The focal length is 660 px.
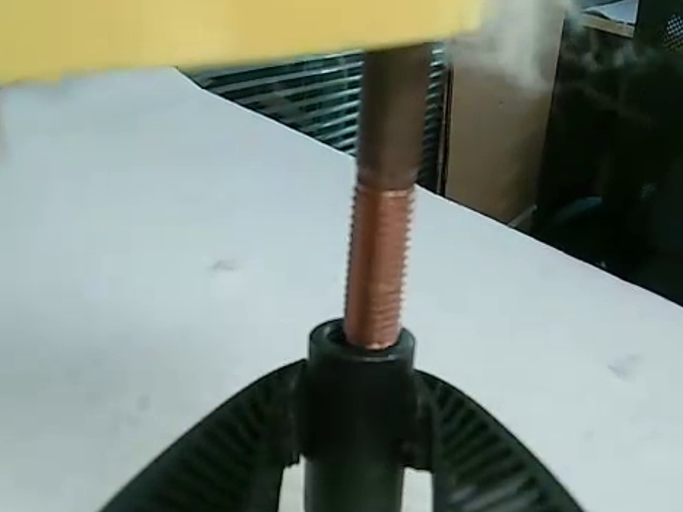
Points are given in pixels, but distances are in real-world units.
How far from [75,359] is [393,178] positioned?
0.28m

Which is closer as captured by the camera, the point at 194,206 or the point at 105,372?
the point at 105,372

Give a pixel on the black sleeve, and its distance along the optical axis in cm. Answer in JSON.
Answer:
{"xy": [358, 473], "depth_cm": 12.2}

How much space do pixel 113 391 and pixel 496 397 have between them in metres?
0.19

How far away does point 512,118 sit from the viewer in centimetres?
116.8

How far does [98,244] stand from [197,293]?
8.5 cm

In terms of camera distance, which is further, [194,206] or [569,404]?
[194,206]

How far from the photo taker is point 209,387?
13.07 inches

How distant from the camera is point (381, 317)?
4.40 inches

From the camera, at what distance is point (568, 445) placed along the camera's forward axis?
0.31 m

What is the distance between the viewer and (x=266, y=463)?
102 millimetres

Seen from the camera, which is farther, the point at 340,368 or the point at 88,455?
the point at 88,455

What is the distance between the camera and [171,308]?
385 millimetres

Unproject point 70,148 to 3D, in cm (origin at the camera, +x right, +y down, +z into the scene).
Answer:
(-22.0, -8.8, 55.7)

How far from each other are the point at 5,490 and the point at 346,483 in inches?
8.15

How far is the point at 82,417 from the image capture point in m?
0.31

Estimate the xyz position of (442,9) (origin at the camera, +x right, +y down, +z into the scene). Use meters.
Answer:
(0.012, -0.028, 0.075)

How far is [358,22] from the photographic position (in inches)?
2.76
